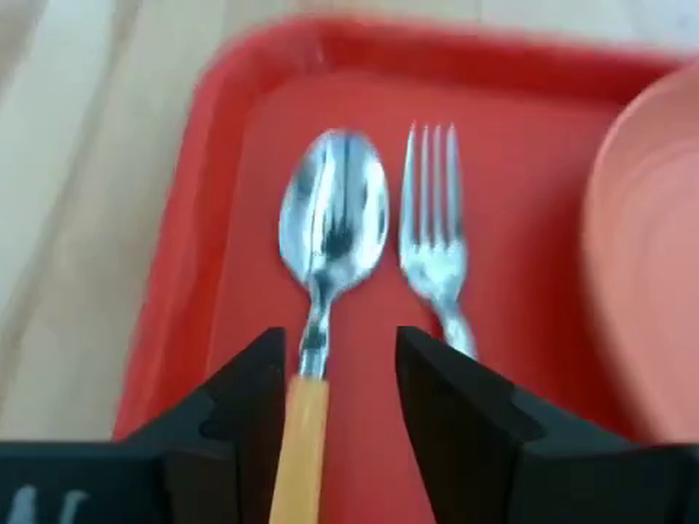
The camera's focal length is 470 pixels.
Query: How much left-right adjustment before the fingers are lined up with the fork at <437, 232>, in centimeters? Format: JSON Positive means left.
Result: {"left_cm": -4.6}
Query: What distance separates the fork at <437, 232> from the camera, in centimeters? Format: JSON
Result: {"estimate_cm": 18.7}
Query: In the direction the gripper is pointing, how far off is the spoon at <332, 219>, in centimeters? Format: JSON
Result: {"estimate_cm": 7.5}
